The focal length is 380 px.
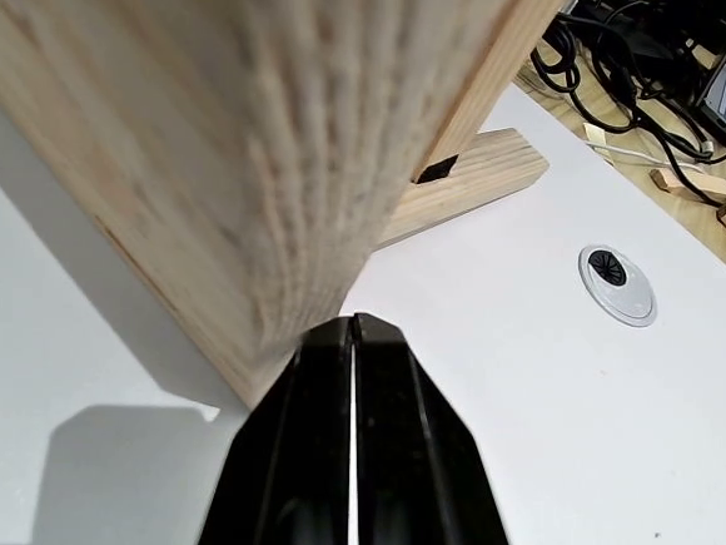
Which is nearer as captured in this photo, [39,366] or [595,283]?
[39,366]

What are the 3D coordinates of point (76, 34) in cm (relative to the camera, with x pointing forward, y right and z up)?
(5.8, -4.3, 3.6)

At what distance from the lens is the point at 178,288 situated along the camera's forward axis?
11.1 centimetres

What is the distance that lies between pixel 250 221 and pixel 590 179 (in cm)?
28.8

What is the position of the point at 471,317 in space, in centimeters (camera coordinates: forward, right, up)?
(17.8, 5.1, -2.1)

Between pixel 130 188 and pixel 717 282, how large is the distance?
1.160 feet

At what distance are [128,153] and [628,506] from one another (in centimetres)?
21.3

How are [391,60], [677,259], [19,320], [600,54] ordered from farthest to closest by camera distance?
[600,54] > [677,259] > [19,320] > [391,60]

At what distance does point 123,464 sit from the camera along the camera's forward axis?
105 millimetres

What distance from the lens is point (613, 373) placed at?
0.623ft

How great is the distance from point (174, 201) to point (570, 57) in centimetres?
37.4

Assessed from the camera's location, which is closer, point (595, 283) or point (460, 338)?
point (460, 338)

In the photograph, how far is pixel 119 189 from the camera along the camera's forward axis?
100 millimetres

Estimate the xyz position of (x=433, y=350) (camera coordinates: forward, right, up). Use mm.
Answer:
(162, 30, -34)

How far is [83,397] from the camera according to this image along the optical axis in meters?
0.11

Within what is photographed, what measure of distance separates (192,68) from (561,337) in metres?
0.20

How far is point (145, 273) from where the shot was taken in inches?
5.05

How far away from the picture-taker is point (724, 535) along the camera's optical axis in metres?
0.16

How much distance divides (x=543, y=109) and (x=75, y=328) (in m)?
0.34

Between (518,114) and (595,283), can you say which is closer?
(595,283)

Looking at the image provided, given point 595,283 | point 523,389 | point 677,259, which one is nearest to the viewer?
point 523,389

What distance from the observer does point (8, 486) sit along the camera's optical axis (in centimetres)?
9.4

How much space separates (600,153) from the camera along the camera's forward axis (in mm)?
330
